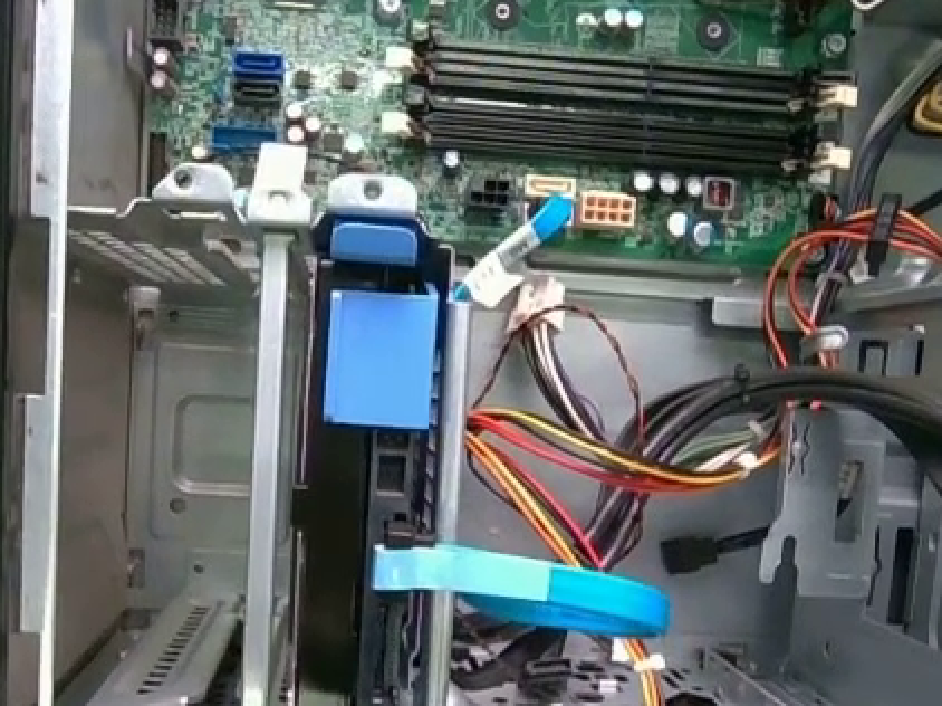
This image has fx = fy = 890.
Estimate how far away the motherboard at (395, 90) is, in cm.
30.0
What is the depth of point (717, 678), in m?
0.316
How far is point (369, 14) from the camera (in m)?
0.303
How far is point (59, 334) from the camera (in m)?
0.162
